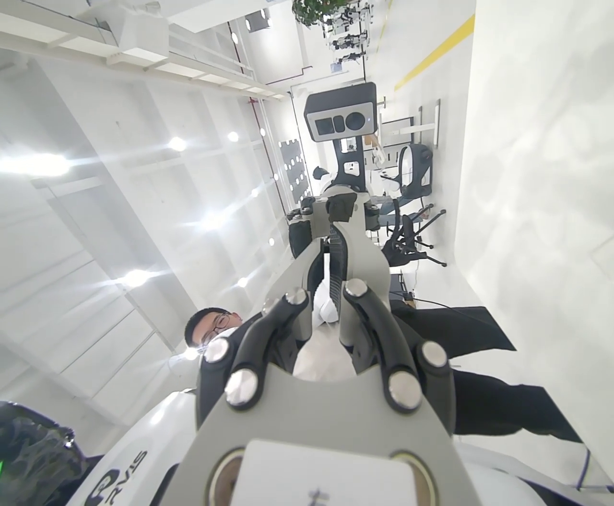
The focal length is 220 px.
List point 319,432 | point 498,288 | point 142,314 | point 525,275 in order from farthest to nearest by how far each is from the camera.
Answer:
point 142,314 > point 498,288 > point 525,275 > point 319,432

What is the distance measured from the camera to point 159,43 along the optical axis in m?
3.712

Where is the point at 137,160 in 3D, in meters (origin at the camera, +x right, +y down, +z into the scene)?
(-3.280, -1.330, 3.734)

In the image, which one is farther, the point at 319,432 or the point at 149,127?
the point at 149,127

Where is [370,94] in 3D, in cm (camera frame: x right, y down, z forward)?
(3.7, -11.9, 17.7)

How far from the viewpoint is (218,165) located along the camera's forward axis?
4.886 meters

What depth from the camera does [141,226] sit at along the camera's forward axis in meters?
3.613

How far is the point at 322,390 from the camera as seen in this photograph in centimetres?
6.0

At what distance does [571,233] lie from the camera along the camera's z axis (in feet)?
0.704

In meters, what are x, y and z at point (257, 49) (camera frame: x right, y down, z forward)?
(-1.893, -5.217, 5.932)

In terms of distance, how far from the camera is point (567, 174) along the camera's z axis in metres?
0.213

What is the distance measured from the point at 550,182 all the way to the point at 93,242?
15.443 ft

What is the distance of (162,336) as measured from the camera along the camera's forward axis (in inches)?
147.16

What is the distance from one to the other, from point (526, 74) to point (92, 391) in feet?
16.446

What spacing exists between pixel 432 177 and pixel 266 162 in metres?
5.056

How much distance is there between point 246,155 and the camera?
5.625 m

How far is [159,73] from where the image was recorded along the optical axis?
414.2cm

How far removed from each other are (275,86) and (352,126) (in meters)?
7.684

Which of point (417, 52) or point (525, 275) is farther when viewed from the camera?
point (417, 52)

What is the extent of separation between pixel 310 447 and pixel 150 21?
5893 millimetres

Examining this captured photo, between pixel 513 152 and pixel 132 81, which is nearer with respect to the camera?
pixel 513 152

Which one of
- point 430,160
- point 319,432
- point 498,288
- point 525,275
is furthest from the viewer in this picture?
point 430,160

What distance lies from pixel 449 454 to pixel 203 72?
632.2 cm
